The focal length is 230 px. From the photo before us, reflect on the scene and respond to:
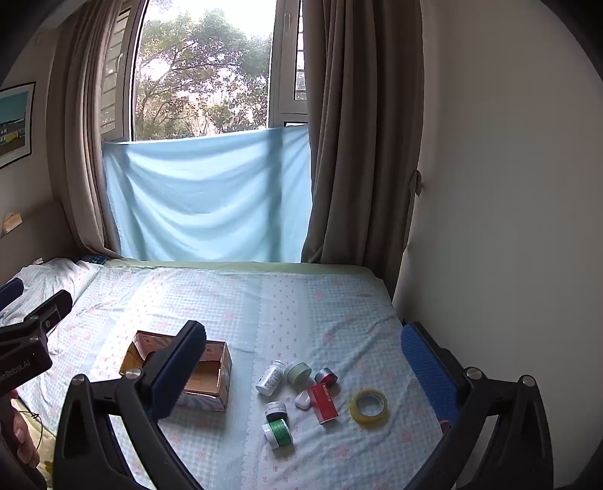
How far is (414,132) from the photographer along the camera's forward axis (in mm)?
722

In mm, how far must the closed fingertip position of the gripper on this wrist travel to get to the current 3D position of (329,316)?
642

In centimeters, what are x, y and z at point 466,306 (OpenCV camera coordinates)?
(52.1, 15.2, 58.8)

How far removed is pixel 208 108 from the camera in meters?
0.881

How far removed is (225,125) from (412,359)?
3.835 ft

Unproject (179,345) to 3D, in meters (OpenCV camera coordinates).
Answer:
(-0.053, 0.037, 0.084)

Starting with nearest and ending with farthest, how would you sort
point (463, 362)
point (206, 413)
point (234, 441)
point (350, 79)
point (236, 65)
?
point (234, 441)
point (206, 413)
point (463, 362)
point (350, 79)
point (236, 65)

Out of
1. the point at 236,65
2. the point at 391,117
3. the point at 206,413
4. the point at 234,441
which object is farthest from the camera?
the point at 236,65

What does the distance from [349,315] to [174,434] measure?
660 mm

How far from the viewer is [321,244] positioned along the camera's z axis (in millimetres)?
1075

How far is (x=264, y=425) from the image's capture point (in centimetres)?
43.1

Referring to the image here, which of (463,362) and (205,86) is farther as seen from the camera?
(205,86)

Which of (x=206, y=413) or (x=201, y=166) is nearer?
(x=206, y=413)

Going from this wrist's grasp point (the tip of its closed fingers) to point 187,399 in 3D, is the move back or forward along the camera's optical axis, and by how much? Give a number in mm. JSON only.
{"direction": "forward", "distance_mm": 331}

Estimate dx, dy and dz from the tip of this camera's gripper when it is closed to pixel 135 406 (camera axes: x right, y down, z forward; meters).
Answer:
(-0.055, 0.011, -0.082)

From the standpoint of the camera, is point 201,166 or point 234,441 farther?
point 201,166

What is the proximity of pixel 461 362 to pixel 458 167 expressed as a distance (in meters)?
0.640

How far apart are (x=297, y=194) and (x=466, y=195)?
0.791 m

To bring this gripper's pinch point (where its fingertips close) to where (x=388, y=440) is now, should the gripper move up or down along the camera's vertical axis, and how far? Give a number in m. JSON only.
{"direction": "down", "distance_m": 0.409}

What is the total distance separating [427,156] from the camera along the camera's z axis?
77.0 cm

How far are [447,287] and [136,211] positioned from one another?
64.12 inches

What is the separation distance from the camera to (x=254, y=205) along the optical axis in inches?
45.69

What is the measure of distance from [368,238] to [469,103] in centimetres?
75.6

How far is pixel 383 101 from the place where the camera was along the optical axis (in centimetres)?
67.3

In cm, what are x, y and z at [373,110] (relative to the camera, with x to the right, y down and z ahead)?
(25.7, -53.9, 68.9)

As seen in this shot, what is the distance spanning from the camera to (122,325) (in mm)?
653

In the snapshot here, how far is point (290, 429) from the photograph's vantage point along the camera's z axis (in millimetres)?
457
